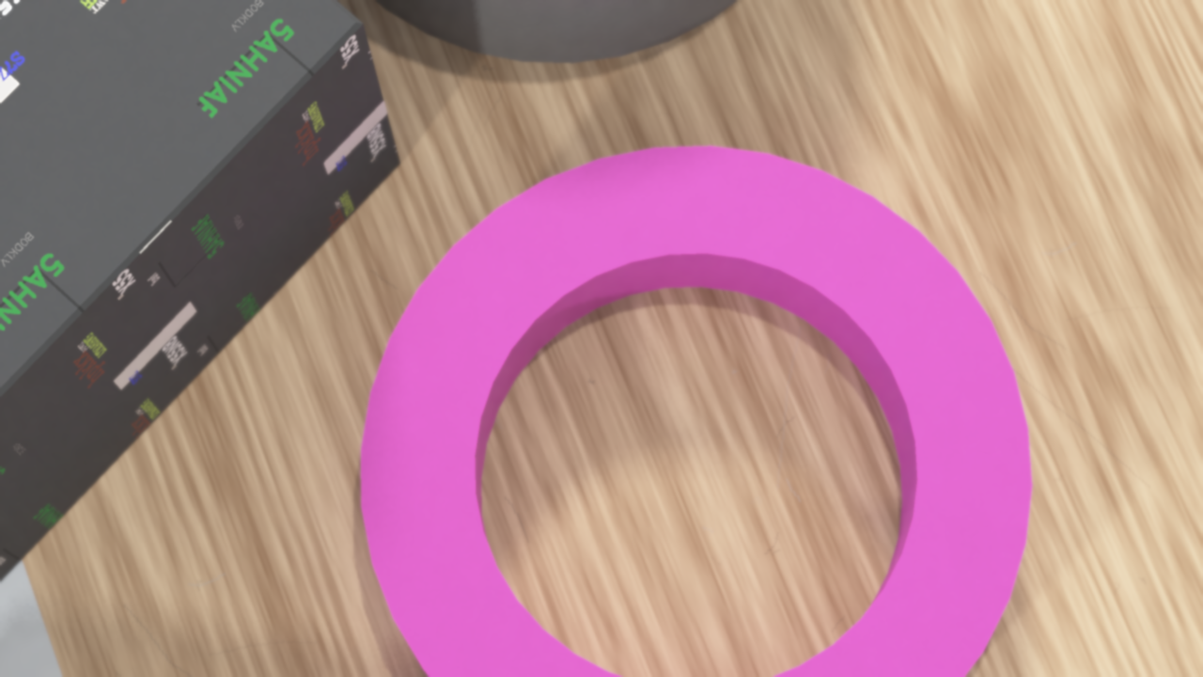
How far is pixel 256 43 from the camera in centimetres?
40.8

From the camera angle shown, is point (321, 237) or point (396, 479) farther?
point (321, 237)

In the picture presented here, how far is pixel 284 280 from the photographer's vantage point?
1.560 feet

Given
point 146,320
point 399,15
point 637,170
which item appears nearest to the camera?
point 146,320

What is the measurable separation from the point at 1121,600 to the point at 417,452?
12.9 cm

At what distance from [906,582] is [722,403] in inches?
2.07

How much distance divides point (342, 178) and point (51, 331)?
0.078 meters

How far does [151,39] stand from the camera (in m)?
0.408

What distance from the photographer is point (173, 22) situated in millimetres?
409

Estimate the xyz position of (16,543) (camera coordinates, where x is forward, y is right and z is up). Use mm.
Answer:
(457, -103, -36)

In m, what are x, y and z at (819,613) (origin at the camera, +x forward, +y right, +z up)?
(0.465, 0.039, -0.049)

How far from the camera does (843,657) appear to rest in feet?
1.440

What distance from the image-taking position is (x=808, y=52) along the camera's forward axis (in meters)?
0.488

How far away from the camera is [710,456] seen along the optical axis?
47.1 centimetres

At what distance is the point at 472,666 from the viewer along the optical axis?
439 mm

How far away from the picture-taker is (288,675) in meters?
0.463

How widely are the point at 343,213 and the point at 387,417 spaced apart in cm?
4.7

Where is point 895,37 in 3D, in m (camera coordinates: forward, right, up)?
(0.489, 0.055, 0.057)

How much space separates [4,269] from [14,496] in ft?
0.174

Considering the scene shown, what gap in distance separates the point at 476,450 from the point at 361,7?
9.5cm

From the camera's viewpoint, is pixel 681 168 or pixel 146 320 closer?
pixel 146 320

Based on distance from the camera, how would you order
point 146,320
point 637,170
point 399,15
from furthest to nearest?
point 399,15
point 637,170
point 146,320
